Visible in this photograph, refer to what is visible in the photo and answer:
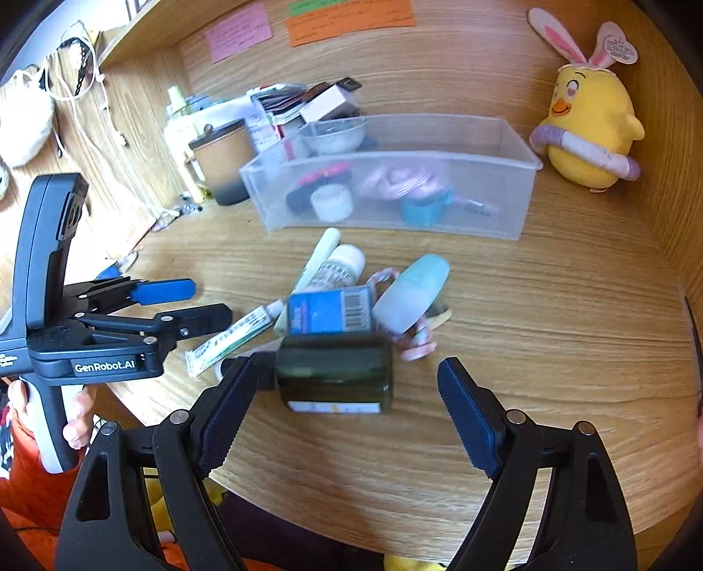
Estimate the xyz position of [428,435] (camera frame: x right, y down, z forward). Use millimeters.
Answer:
(41, 72, 119)

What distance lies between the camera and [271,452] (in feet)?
0.416

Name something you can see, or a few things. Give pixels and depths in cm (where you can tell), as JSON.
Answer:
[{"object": "yellow chick plush", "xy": [589, 128]}, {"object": "dark green bottle", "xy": [334, 374], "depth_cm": 11.8}, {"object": "mint tube", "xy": [413, 294], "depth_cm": 14.6}]

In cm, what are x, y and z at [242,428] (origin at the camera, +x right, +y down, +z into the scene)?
(-6.2, 8.1, 13.9)

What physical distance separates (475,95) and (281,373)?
45.3 centimetres

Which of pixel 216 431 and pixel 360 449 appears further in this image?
pixel 360 449

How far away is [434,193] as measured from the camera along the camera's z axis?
19.5cm

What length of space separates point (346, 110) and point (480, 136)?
8.21 inches

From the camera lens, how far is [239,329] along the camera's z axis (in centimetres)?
17.6

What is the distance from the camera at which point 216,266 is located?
263 millimetres

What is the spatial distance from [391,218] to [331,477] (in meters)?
0.201

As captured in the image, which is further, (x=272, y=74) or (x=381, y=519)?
(x=272, y=74)

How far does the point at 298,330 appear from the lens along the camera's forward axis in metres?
0.151

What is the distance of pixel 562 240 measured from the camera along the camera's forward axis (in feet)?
0.615

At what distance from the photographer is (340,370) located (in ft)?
0.385

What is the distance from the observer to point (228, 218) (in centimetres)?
33.8

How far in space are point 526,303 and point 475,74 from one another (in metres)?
0.367

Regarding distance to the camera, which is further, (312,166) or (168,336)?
(312,166)
